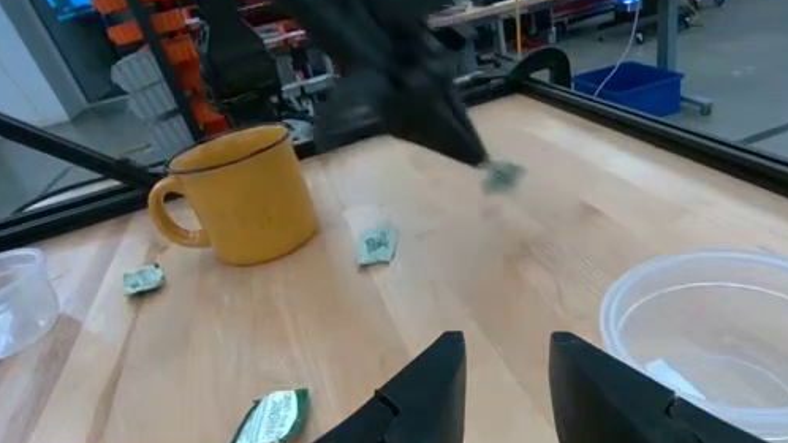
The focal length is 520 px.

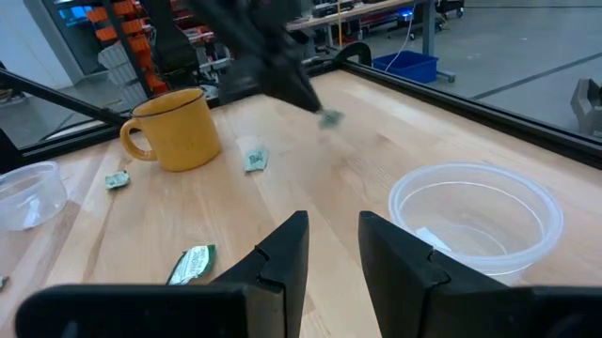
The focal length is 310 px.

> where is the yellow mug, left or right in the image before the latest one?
left
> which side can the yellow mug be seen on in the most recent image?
left
